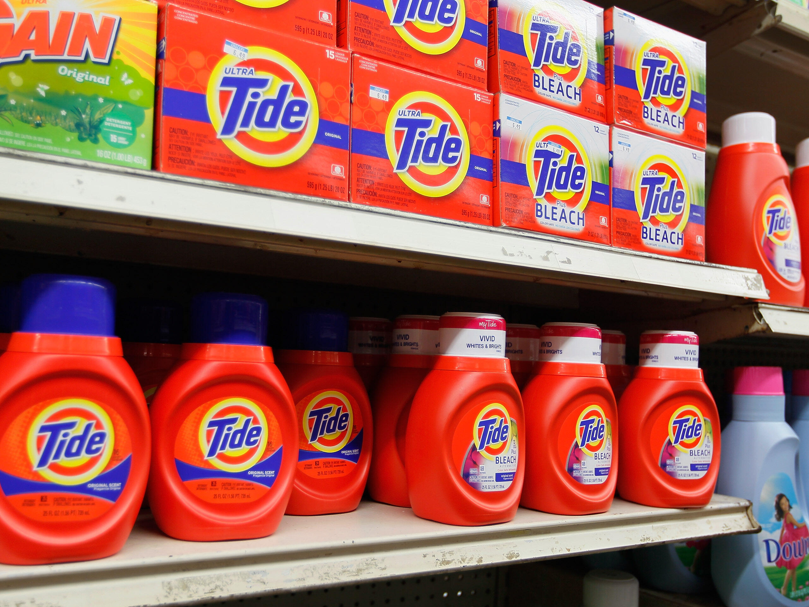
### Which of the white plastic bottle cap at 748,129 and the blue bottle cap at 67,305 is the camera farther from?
The white plastic bottle cap is further.

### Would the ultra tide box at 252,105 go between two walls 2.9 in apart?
No.

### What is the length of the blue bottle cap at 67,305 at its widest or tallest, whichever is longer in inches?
My estimate is 2.6 in.

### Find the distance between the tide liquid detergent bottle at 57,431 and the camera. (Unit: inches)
21.4 in from the camera.

